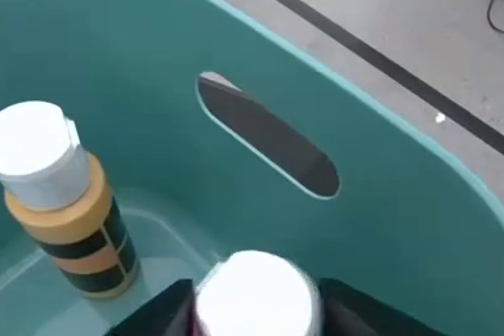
How much do the fingers need to go left or right to get in line with the teal bin @ <419, 234>, in centimeters?
right by 4
Give the horizontal offset in the image from the fingertips to the yellow bottle @ <58, 210>. Use centimeters.
left by 6
What vertical correction in the tool frame aligns the tool tip with the teal bin @ <419, 234>, in centimeters?
up by 2
What forward distance along the gripper's axis separates the fingertips from the yellow bottle @ <58, 210>, in centimeters?
3
How far off is the teal bin @ <419, 234> from whoever took this picture, in centimeters?
10
Do you know how far the fingertips are from the pink paint bottle @ <244, 331>, in centimeters?
2
